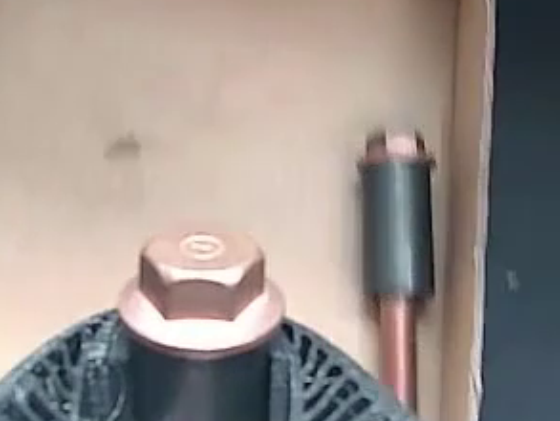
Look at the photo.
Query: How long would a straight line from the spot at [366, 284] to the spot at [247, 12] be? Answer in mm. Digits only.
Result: 91
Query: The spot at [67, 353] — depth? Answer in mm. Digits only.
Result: 116
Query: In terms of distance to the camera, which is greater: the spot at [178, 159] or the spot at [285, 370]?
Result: spot at [178, 159]
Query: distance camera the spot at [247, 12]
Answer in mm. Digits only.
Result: 263
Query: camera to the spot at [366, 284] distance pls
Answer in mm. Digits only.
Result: 236
